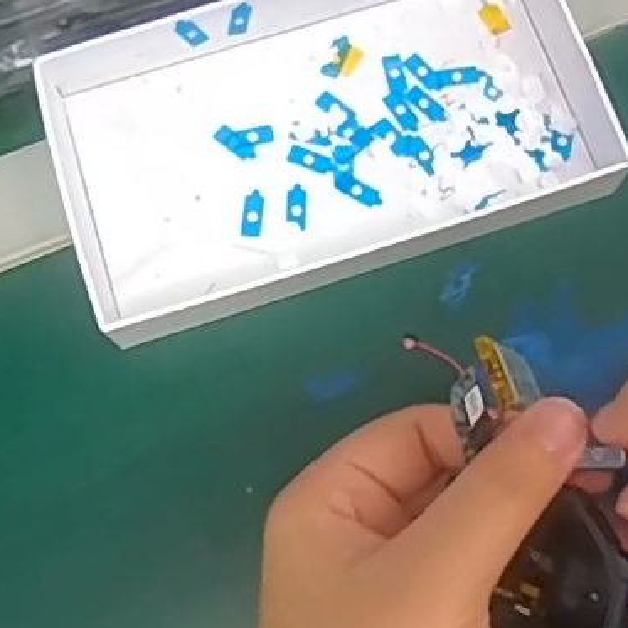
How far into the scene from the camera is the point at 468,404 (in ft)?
0.729

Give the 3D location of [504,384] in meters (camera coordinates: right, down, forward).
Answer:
(0.049, 0.018, 0.244)

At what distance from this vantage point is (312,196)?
1.049 feet

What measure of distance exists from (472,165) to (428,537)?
0.496ft

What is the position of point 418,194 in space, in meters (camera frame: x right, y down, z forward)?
(0.036, -0.041, 0.318)

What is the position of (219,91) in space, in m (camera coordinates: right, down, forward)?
(-0.033, -0.078, 0.329)

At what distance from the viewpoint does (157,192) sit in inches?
12.71

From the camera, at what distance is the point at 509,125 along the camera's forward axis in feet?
1.055

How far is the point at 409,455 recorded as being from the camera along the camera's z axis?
245mm

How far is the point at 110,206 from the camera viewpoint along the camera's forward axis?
322 millimetres

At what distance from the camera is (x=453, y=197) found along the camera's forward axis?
316 mm

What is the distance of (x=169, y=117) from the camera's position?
1.079ft

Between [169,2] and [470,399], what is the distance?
188 millimetres

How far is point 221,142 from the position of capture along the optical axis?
32.5 cm

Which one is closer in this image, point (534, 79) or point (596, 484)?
point (596, 484)

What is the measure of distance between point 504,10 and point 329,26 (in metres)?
0.063

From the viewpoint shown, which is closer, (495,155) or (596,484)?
(596,484)

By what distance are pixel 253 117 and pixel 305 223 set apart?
4.4 cm

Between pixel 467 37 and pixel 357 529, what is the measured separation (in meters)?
0.186

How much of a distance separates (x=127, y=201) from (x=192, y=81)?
4.9 cm

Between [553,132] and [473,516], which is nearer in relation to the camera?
[473,516]
